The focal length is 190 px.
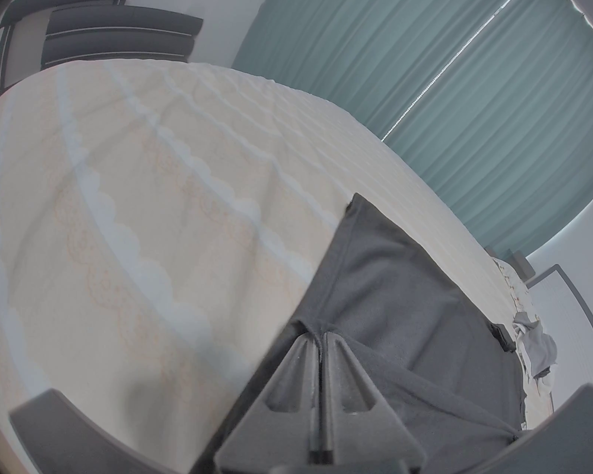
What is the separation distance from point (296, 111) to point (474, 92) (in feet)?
4.476

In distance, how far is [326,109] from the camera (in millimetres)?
664

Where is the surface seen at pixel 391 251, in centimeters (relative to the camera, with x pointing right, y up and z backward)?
(10.7, -1.7, -20.1)

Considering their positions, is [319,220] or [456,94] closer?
[319,220]

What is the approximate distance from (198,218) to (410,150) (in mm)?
1539

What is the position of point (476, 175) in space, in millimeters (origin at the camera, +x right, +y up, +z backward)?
(1288, 455, -1006)

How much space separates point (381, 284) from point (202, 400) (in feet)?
0.515

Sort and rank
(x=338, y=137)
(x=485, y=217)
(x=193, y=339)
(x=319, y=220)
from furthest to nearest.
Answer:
(x=485, y=217), (x=338, y=137), (x=319, y=220), (x=193, y=339)

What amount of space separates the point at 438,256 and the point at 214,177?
1.247 ft

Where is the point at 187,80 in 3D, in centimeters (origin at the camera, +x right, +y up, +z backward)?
(-18.4, 25.2, -24.0)

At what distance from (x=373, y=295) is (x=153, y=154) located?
21.1cm

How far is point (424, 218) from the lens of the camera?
404mm

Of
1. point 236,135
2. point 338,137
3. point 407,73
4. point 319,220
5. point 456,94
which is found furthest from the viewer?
point 407,73

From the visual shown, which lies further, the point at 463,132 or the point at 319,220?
the point at 463,132

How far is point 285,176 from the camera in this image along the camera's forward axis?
20.0 cm

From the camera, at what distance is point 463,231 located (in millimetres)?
730

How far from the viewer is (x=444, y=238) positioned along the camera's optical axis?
412mm

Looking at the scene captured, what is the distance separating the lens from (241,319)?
0.317 feet

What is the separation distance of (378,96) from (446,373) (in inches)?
62.66

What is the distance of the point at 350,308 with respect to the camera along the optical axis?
0.131 meters

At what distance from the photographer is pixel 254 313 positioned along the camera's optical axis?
0.336 ft

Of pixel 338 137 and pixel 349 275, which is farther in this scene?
pixel 338 137

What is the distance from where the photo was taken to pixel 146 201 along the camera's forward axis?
105 mm
